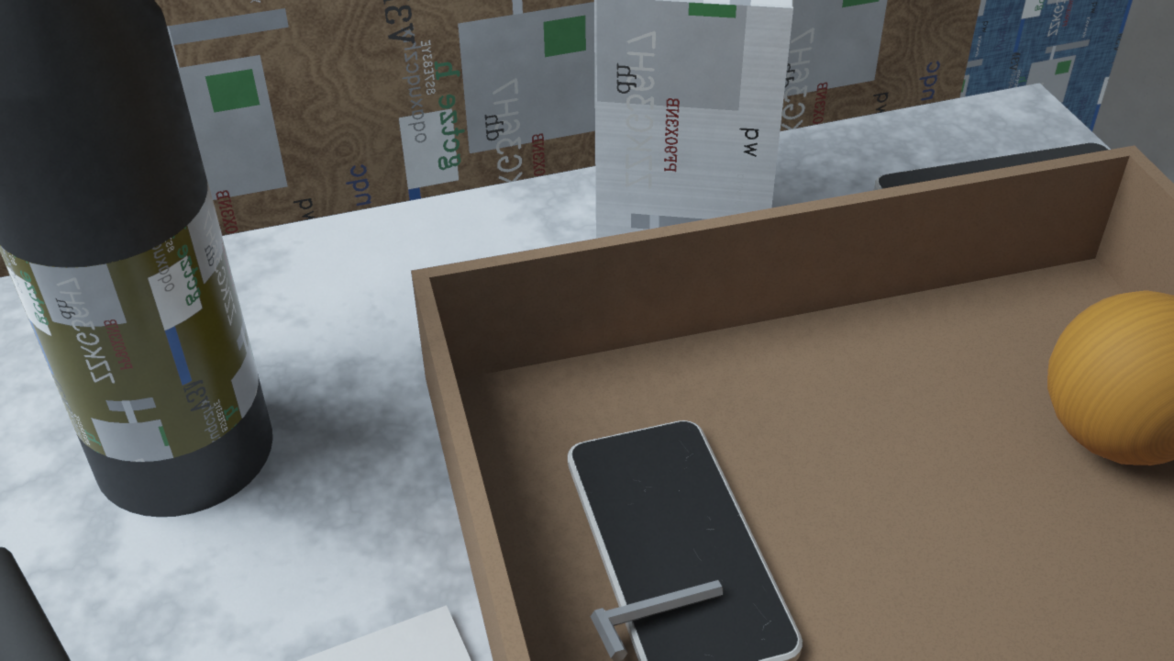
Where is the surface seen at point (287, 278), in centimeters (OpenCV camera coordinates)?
(-17.4, -3.0, 73.6)

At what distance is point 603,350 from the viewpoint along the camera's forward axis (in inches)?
26.87

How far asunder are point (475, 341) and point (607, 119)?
143 millimetres

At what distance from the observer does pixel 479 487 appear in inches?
20.47

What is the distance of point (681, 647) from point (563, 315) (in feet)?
0.637

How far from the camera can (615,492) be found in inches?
23.62

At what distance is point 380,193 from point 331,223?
136mm

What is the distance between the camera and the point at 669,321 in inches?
26.82

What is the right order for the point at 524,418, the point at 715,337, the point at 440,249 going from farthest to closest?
the point at 440,249, the point at 715,337, the point at 524,418

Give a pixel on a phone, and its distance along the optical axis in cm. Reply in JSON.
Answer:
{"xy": [681, 543], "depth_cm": 57.7}

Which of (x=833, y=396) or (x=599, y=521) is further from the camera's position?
(x=833, y=396)

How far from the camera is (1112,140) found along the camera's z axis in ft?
8.129

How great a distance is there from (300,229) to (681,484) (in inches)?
12.08

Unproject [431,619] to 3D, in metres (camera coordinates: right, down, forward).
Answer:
(-0.068, 0.126, 0.555)

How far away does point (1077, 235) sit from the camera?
2.360ft

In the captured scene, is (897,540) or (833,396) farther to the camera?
(833,396)

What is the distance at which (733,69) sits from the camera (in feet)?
2.160

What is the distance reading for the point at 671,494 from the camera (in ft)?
1.965
